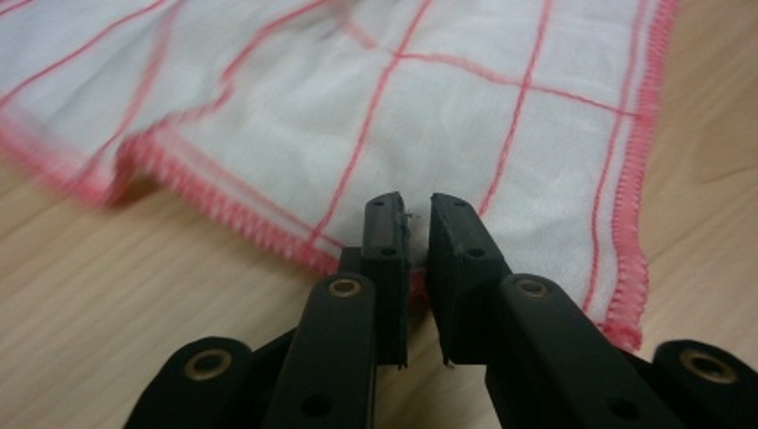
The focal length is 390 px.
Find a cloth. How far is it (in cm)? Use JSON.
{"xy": [294, 108], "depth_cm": 13.1}
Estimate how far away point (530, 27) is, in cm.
15.3
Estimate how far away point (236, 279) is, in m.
0.109
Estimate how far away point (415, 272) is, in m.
0.098
